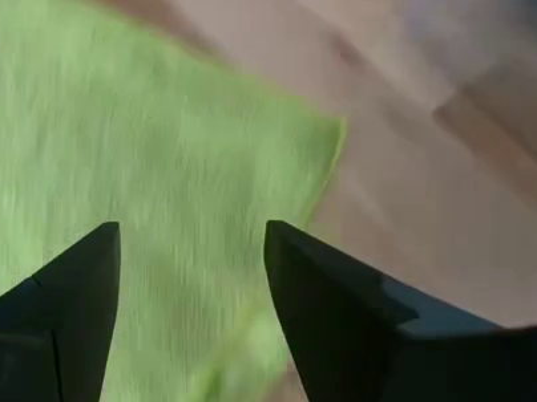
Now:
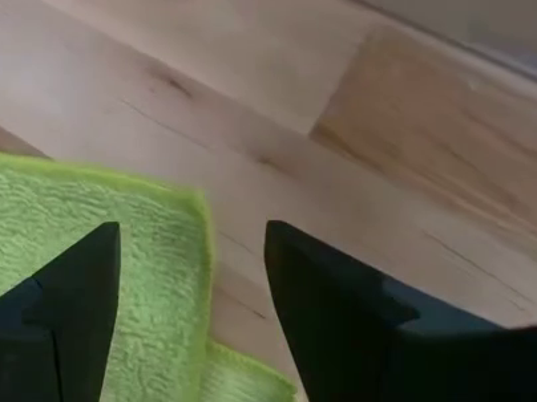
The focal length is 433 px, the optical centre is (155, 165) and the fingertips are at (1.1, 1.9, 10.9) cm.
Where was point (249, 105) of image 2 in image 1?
[391, 80]
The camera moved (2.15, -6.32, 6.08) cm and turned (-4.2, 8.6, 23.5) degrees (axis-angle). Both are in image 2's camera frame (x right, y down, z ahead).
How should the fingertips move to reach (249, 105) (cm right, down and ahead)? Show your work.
Match in image 1: (391, 80)
Lens distortion: small
Corrected for the turn = (391, 80) rotated by (4.2, -8.6, -23.5) degrees = (262, -18)
Disparity in y = -18 - 105 = -123 px
Pixels from centre = -18 - 165 = -183 px
Depth = (focal length * move down - pixels from centre * move ahead) / disparity = (433 * (-6.32) - (-183) * 6.08) / (-123) = (-2736.56 - (-1112.64)) / (-123) = -1623.92 / (-123) = 13.2 cm
Right of the camera = (x - centre x) * depth / focal length = (249 - 155) * 13.2 / 433 = 2.9 cm
Down from the camera = (y - centre y) * depth / focal length = (105 - 165) * 13.2 / 433 = -1.8 cm
From the fingertips = (right, down, depth) - fingertips = (2.9, -1.8, 13.2) - (1.1, 1.9, 10.9) = (1.8, -3.7, 2.3) cm
Would closing now pinch that exact spot? no
